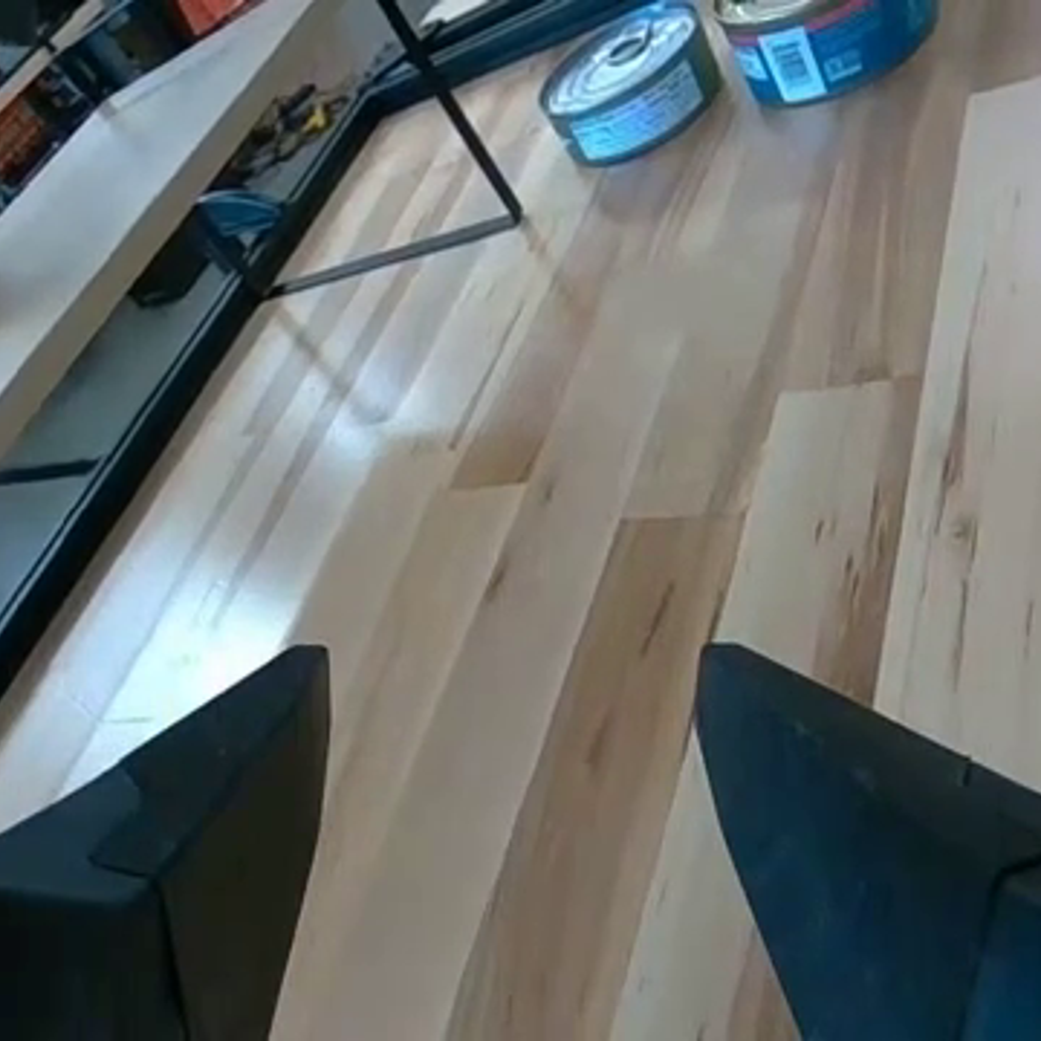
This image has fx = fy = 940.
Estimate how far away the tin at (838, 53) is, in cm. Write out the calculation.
Real size ≈ 7.0 cm
Endpoints: (735, 53), (912, 53)
Apparent size = 912 − 735 = 177 px
Distance from the camera = focal length × real size / apparent size = 940 × 7.0 / 177 = 37.2 cm
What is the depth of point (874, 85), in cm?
38.2
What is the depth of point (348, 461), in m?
0.426
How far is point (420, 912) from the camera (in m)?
0.259
